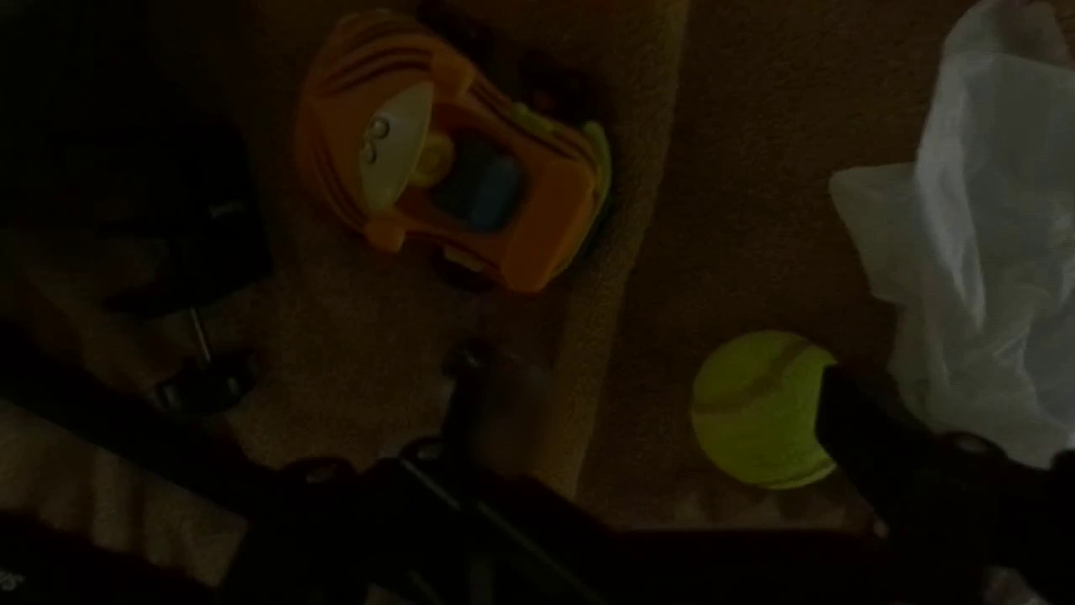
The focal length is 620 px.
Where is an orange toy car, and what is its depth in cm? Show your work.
Pixel: (537, 219)
Edges: (384, 250), (492, 83)
Span in the image = √((492 - 384)² + (250 - 83)²) = 199 px
True span ≈ 6.9 cm
Distance from the camera = focal length · true span / span in the image = 620 · 6.9 / 199 = 21.5 cm
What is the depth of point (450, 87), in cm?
19.9
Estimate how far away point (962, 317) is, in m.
0.211
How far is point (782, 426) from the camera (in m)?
0.222
